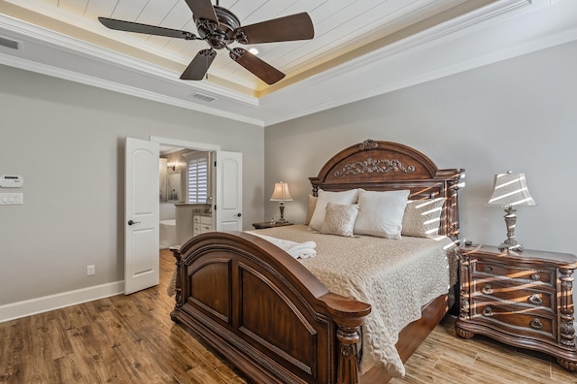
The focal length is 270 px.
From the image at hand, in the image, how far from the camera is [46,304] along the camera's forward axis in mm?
3071

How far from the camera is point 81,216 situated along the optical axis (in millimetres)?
3334

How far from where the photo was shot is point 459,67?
291 centimetres

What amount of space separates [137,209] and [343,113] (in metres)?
3.17

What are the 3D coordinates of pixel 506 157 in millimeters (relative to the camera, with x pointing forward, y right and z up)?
(2640, 2163, 341)

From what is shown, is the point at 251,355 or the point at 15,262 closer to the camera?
the point at 251,355

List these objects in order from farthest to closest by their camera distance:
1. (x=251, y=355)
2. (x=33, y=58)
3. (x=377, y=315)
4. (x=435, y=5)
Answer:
(x=33, y=58) → (x=435, y=5) → (x=251, y=355) → (x=377, y=315)

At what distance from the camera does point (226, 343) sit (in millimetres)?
2042

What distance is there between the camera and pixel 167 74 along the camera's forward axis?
3298 mm

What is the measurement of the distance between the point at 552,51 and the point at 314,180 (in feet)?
9.43

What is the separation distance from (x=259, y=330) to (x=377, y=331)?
2.67ft

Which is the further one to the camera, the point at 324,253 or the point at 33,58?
the point at 33,58

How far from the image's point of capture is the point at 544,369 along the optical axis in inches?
76.0

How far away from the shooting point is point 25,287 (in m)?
2.99

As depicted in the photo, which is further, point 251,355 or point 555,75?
point 555,75

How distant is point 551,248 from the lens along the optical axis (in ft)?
7.88

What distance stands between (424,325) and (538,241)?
4.60 feet

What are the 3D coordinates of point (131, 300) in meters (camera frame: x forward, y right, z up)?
(3.36, -1.91, -1.33)

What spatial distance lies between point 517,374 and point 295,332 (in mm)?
1690

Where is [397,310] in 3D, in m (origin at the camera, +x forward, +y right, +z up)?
(1.67, 0.68, -0.74)

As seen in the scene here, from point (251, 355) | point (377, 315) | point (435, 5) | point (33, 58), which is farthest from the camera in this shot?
point (33, 58)

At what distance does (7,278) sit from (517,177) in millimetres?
5082

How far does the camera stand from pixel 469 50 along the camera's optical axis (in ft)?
8.72
